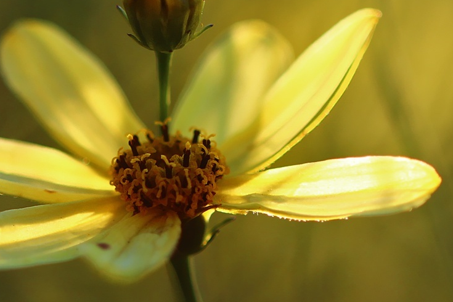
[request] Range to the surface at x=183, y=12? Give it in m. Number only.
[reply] 0.078
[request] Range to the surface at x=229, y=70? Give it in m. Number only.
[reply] 0.097
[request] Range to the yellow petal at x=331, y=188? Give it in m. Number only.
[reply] 0.076
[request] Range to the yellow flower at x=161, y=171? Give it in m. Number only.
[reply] 0.084
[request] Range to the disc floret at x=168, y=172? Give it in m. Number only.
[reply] 0.084
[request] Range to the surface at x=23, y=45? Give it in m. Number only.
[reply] 0.095
